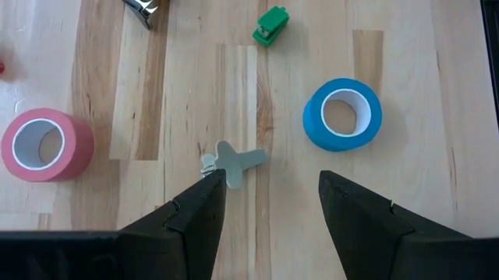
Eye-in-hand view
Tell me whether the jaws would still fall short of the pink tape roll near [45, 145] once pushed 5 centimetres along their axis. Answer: yes
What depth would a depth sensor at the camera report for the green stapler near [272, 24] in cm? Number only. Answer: 22.8
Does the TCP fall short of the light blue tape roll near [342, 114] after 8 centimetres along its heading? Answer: yes
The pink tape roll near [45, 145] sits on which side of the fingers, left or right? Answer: left
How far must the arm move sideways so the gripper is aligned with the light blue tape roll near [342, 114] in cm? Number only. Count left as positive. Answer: -7.6
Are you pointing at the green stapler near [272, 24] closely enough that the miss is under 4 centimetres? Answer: no
